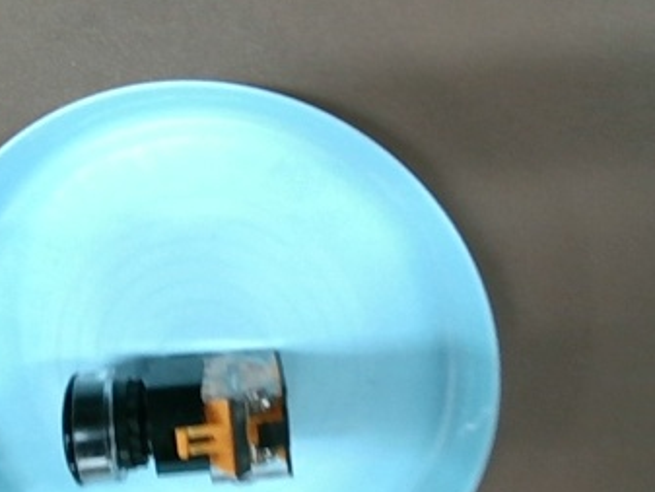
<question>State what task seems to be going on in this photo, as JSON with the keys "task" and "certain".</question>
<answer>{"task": "picking up a black and orange part from a blue plate, or placing it there", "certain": false}</answer>
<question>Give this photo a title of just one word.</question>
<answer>Switch</answer>
<question>Find out if the plate near [214, 207] is farther than 40 cm from the camera</question>
<answer>no</answer>
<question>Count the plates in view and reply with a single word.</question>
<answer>One</answer>
